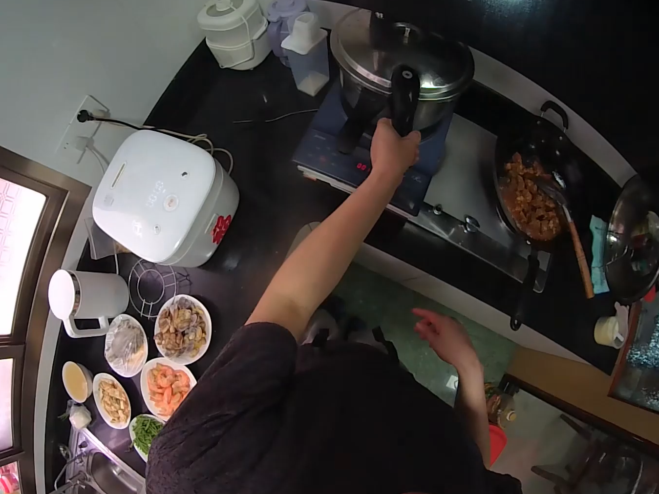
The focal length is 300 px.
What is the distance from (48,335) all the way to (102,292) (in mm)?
283

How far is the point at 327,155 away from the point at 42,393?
123.4 centimetres

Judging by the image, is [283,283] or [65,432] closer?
[283,283]

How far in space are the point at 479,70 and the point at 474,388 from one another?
2.486 ft

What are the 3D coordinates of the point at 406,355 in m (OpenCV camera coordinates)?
(0.406, 0.544, 1.435)

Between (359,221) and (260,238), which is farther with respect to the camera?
(260,238)

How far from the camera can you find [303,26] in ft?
1.933

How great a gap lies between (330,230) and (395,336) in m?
1.246

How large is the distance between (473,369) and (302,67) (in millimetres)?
852

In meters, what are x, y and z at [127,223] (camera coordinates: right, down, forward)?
(-0.458, -0.060, 0.575)

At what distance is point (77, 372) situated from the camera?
2.176 feet

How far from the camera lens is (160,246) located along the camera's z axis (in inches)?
22.66

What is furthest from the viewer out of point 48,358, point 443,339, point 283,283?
point 48,358

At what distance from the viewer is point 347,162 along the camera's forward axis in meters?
0.628

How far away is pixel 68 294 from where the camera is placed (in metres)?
0.552

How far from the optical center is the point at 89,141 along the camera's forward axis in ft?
1.894

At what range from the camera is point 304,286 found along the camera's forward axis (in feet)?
1.266

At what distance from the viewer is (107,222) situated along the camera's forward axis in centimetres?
58.5

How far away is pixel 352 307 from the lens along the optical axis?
60.63 inches

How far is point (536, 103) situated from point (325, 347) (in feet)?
2.764

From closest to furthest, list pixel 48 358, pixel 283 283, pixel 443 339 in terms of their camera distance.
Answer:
pixel 283 283 → pixel 443 339 → pixel 48 358

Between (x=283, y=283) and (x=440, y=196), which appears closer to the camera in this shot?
(x=283, y=283)

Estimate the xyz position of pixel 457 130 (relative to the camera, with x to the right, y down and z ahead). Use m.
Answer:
(0.390, -0.346, 0.795)
